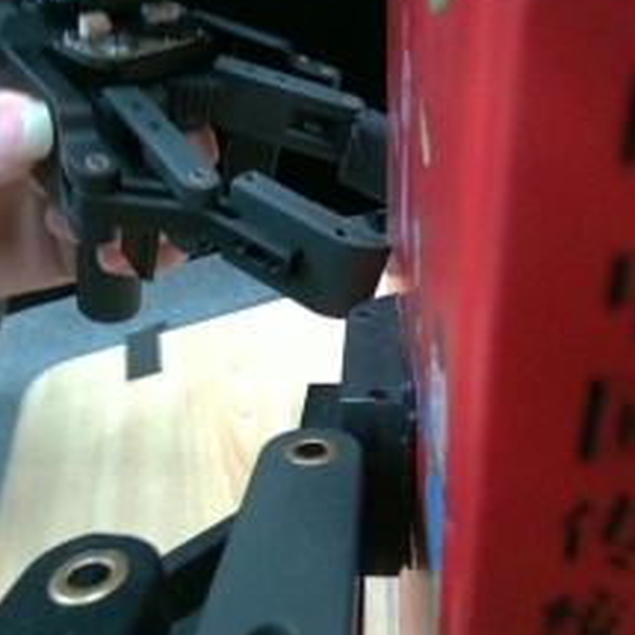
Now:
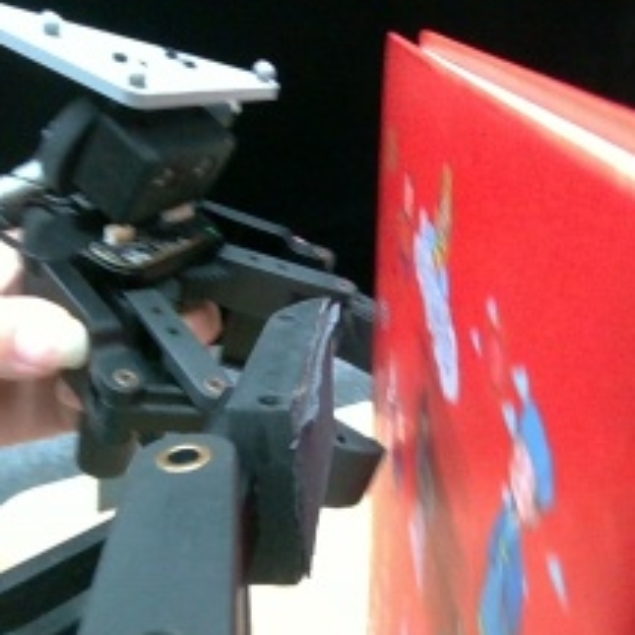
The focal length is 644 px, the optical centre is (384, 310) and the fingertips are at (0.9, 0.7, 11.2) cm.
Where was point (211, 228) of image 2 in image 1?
[201, 32]
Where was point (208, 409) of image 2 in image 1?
[193, 203]
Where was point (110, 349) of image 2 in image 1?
[81, 135]
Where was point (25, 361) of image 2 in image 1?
out of view
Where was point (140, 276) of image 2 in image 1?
[119, 71]
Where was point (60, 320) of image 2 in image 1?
[24, 105]
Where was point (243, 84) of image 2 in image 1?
out of view
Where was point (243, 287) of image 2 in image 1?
[240, 101]
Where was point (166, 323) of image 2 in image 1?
[148, 119]
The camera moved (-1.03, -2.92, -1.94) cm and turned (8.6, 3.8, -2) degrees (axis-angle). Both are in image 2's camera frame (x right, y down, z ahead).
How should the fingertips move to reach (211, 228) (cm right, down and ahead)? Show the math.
Same point in image 1: (201, 32)
Lens distortion: small
Corrected for the turn = (201, 32) rotated by (-8.6, -3.8, 2) degrees = (173, 130)
Parallax in y = 130 - 228 = -98 px
Pixels from centre = 130 - 310 = -180 px
Depth = (focal length · move down - pixels from centre · move ahead) / parallax = (644 · (-2.92) - (-180) · (-1.94)) / (-98) = (-1880.48 - 349.2) / (-98) = -2229.68 / (-98) = 22.8 cm
Right of the camera = (x - centre x) · depth / focal length = (211 - 384) · 22.8 / 644 = -6.1 cm
Down from the camera = (y - centre y) · depth / focal length = (228 - 310) · 22.8 / 644 = -2.9 cm
Offset = (right, down, depth) - fingertips = (-6.1, -2.9, 22.8) - (0.9, 0.7, 11.2) = (-7.0, -3.6, 11.6) cm
Between the fingers? no
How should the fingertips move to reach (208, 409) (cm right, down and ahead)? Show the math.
Same point in image 1: (193, 203)
Lens distortion: small
Corrected for the turn = (193, 203) rotated by (-8.6, -3.8, 2) degrees = (151, 292)
Parallax in y = 292 - 409 = -117 px
Pixels from centre = 292 - 310 = -18 px
Depth = (focal length · move down - pixels from centre · move ahead) / parallax = (644 · (-2.92) - (-18) · (-1.94)) / (-117) = (-1880.48 - 34.92) / (-117) = -1915.4 / (-117) = 16.4 cm
Right of the camera = (x - centre x) · depth / focal length = (208 - 384) · 16.4 / 644 = -4.5 cm
Down from the camera = (y - centre y) · depth / focal length = (409 - 310) · 16.4 / 644 = 2.5 cm
Offset = (right, down, depth) - fingertips = (-4.5, 2.5, 16.4) - (0.9, 0.7, 11.2) = (-5.4, 1.8, 5.2) cm
Between the fingers? no
